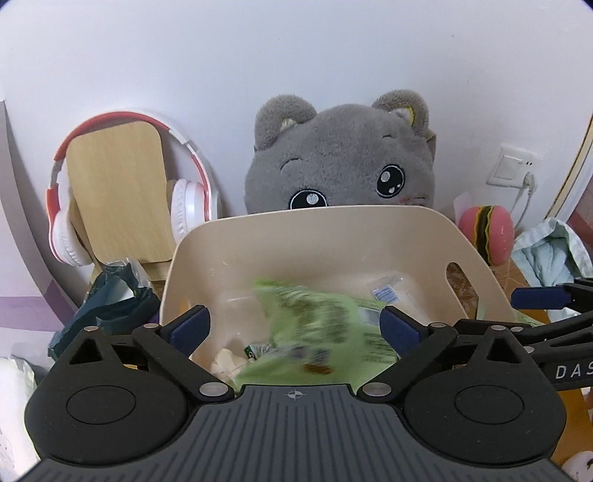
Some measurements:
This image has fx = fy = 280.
* **distance from camera to the spot at (272, 469):** 0.04 m.
* **the spot at (337, 144) depth estimate:** 0.29 m.
* **which farther the spot at (427, 172) or the spot at (168, 19):** The spot at (427, 172).
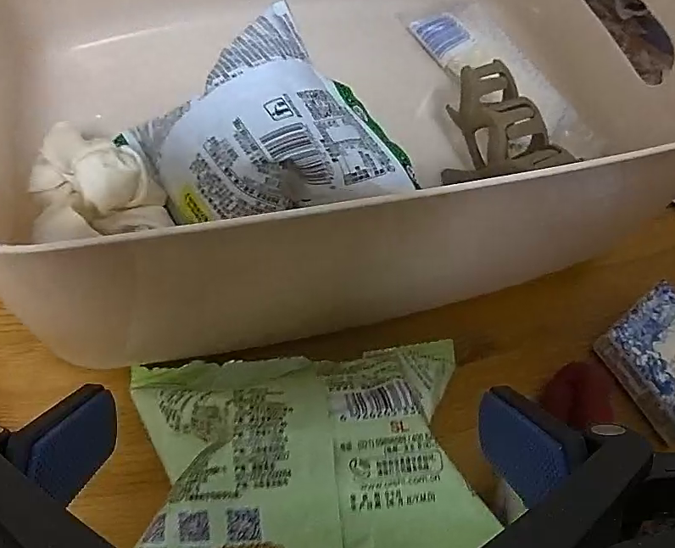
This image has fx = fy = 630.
* **distance from camera to the spot at (172, 299):** 0.17 m.
* **the spot at (47, 323) depth estimate:** 0.17 m.
* **which farther the spot at (331, 342) or the spot at (350, 524):** The spot at (331, 342).
